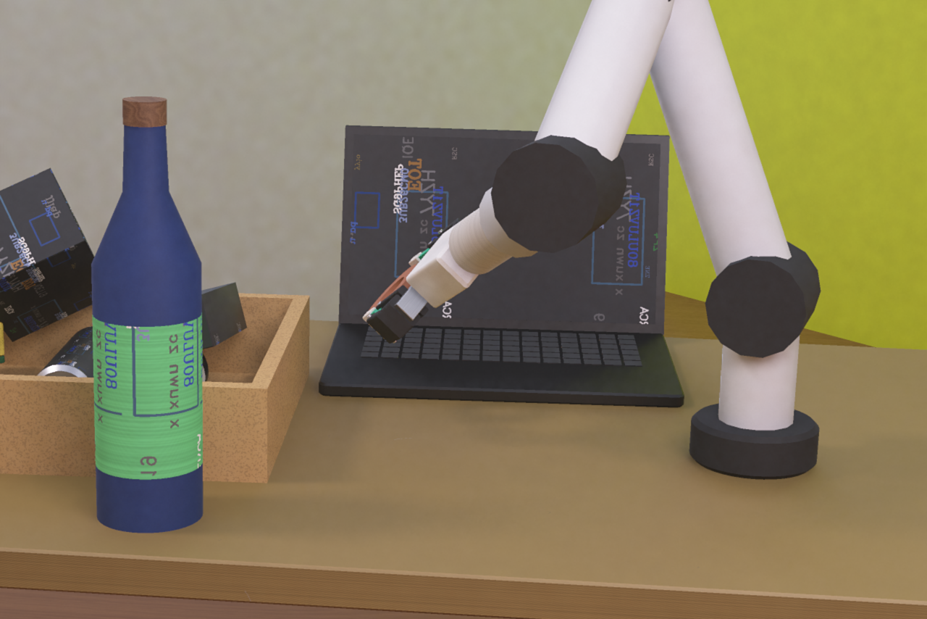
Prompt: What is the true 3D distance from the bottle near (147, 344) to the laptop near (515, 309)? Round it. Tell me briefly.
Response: Estimated: 0.6 metres.

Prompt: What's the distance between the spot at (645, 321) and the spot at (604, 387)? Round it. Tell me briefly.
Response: Estimated: 0.2 metres.

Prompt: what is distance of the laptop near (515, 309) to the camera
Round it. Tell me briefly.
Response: Roughly 1.8 metres.

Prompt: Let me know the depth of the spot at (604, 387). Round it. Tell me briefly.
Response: Approximately 1.6 metres.

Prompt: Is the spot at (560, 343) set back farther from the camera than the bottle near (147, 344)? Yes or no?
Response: yes

